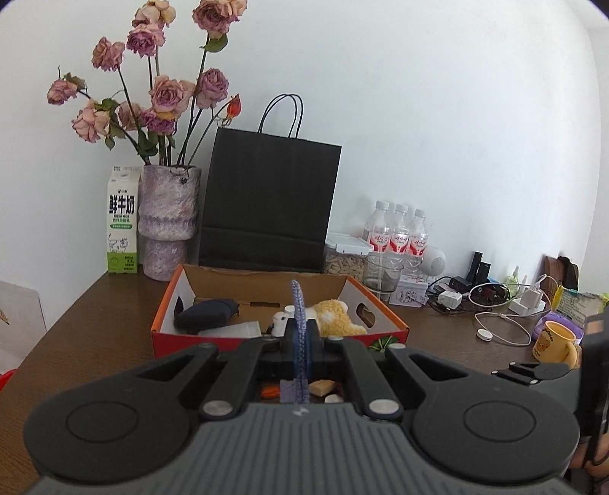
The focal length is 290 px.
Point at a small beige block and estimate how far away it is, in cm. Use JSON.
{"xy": [321, 388], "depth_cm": 31.9}
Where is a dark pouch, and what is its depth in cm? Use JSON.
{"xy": [208, 313], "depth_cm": 35.4}
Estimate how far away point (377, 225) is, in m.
0.68
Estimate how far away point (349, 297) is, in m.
0.54
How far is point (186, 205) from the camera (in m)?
0.53
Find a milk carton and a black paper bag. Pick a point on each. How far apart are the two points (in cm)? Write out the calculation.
Milk carton: at (121, 225), depth ≈ 51.4 cm
Black paper bag: at (268, 202), depth ≈ 55.0 cm
Offset across the image ≈ 31.7 cm
Depth offset = 55.0 - 51.4 = 3.6 cm
Distance = √(offset across the image² + depth offset²) = √(31.7² + 3.6²) = 31.9 cm
